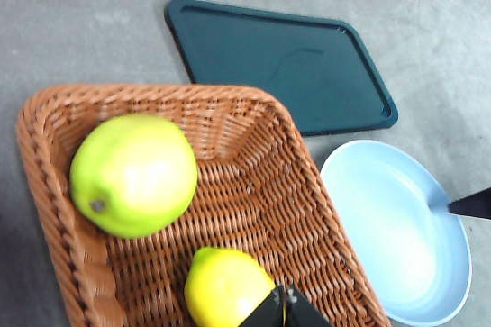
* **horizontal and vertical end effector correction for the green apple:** Left: 0.09 meters, up: 0.02 meters
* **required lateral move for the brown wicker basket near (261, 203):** Left
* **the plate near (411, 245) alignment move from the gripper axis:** Right: 0.14 meters, down: 0.12 meters
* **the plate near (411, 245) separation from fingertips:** 0.35 meters
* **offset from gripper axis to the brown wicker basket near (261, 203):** Left: 0.02 meters, down: 0.04 meters
